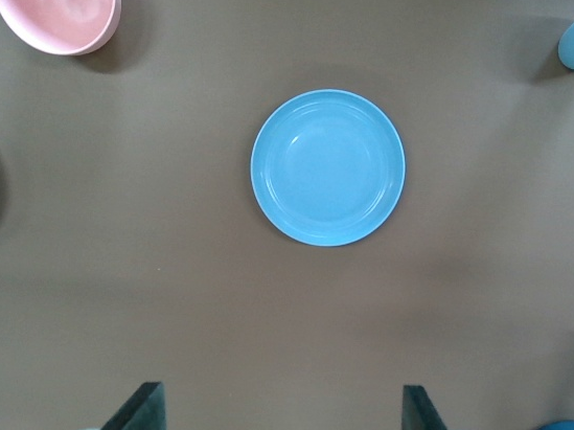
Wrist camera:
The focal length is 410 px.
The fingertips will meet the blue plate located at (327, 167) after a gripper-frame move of 3 cm right, 12 cm up and 39 cm forward.
